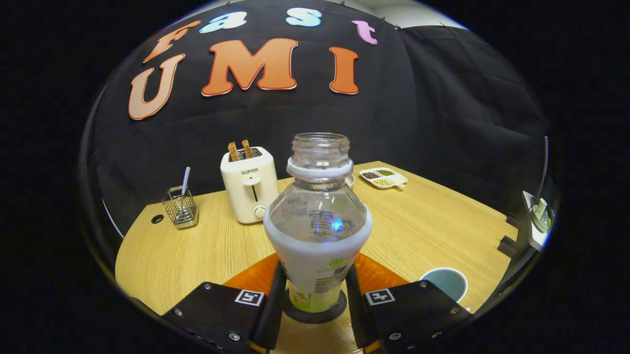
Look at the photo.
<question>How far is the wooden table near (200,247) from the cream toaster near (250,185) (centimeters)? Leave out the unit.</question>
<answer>21.1</answer>
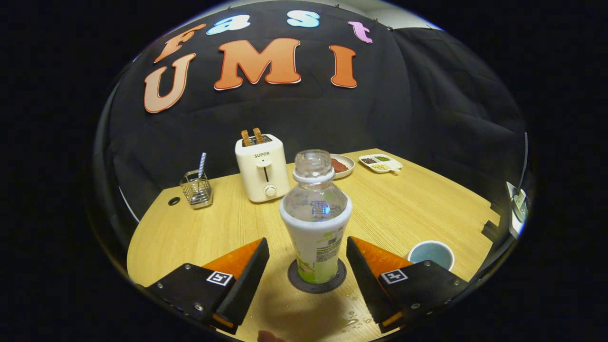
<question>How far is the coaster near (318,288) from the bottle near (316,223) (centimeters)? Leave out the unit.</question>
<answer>18.4</answer>
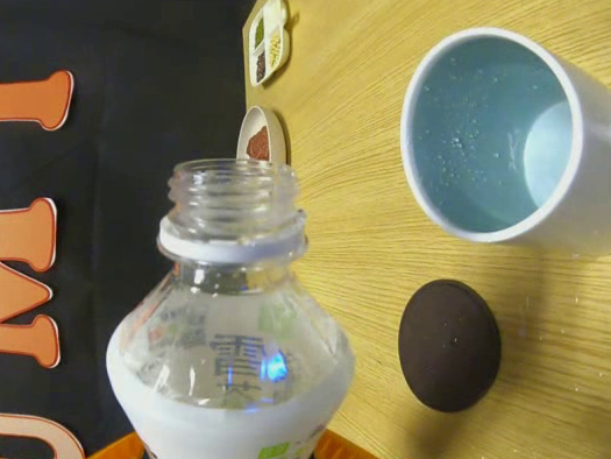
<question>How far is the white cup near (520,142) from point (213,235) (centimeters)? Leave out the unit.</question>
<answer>20.4</answer>
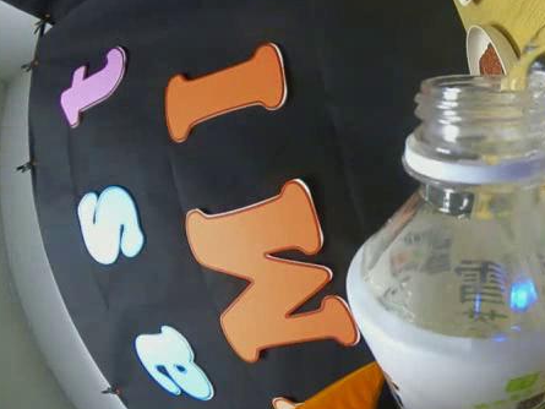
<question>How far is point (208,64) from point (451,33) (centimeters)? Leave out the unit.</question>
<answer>55.0</answer>
